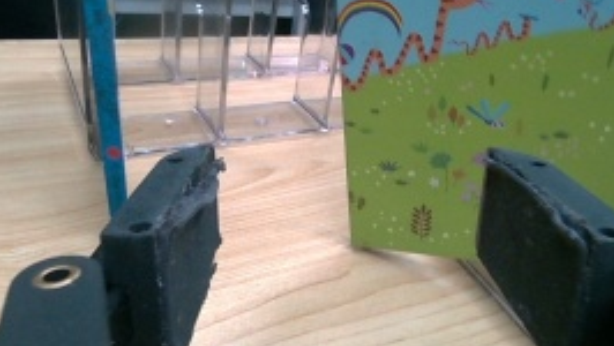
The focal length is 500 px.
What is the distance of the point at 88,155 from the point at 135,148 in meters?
0.027

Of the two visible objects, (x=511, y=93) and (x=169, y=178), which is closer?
(x=169, y=178)

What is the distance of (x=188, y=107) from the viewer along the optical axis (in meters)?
0.366

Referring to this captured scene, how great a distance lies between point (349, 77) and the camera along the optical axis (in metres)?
0.226

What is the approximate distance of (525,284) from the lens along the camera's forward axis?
0.283 feet

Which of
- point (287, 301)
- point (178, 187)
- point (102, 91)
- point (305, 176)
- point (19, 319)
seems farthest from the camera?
point (305, 176)

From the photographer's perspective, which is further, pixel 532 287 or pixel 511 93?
pixel 511 93

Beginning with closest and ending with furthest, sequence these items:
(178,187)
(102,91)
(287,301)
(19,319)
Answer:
(19,319) < (178,187) < (102,91) < (287,301)

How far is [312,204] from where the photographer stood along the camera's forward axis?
291mm

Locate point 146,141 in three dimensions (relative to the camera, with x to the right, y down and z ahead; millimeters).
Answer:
(-101, -20, 314)

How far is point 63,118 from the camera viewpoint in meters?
0.326

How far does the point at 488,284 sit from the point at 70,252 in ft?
0.664

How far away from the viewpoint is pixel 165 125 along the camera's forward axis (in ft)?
1.096

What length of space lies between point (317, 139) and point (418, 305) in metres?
0.154

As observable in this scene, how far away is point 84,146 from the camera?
30.3 cm

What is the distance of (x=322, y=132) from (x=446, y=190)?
0.146m

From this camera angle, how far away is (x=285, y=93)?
0.413 meters

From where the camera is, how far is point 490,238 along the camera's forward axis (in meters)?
0.098

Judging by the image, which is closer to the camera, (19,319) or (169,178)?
(19,319)

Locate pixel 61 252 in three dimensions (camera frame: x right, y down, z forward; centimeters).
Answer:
(-11.3, 3.6, 22.9)

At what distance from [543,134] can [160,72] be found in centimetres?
29.9

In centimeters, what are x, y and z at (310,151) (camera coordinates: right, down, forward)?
(0.2, -1.5, 34.1)

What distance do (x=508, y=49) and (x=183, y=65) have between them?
0.274 metres
